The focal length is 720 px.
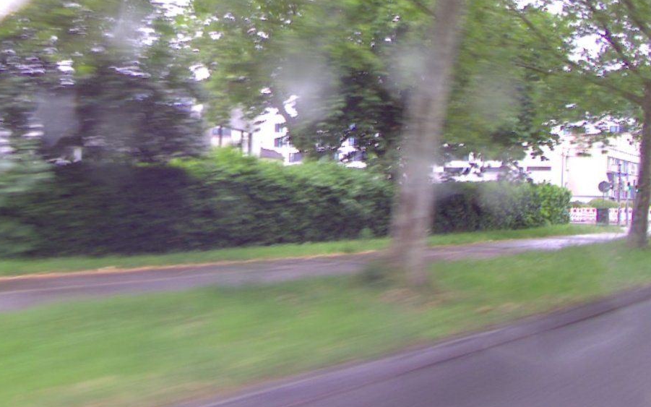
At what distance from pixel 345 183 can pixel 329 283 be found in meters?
14.2

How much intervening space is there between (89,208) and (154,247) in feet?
8.22

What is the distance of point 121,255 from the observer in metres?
14.8

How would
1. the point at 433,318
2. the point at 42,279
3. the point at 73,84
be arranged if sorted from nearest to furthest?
1. the point at 433,318
2. the point at 42,279
3. the point at 73,84

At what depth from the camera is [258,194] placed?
21916 mm

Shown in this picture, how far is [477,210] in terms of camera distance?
3498 cm

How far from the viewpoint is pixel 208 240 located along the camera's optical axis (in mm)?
20430

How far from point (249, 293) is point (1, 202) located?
24.8 ft

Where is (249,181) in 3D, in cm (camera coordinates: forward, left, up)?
(2173, 231, 65)

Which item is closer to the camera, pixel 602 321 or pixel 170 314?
pixel 170 314

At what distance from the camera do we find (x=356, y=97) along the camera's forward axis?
31561mm

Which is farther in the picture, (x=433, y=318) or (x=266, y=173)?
(x=266, y=173)

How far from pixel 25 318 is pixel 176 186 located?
1236 cm

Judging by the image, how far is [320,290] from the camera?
1094 centimetres

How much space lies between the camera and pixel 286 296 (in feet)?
33.3

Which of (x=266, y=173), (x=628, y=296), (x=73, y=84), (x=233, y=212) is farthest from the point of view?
(x=266, y=173)

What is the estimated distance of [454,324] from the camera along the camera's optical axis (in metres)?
8.37

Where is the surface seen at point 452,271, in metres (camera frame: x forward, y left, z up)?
(13.38, -2.17, -1.15)

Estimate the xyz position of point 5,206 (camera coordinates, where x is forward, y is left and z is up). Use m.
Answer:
(14.85, 7.01, -0.07)

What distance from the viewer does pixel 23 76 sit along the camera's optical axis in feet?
61.4

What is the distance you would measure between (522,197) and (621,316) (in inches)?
1149

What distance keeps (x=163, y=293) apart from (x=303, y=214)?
14.4 meters

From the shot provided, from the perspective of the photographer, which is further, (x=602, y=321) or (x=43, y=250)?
(x=43, y=250)
